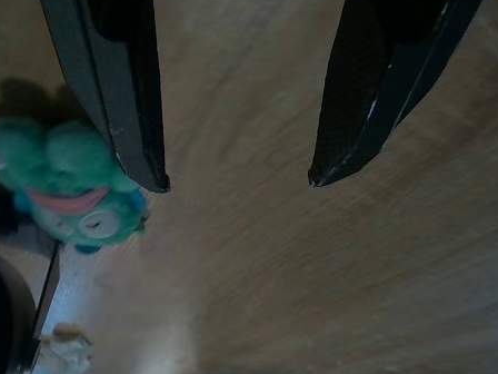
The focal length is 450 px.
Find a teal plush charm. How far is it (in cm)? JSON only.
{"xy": [63, 175], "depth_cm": 23.0}
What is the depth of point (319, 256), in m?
0.333
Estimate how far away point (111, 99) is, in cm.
7.4
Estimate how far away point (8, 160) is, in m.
0.227
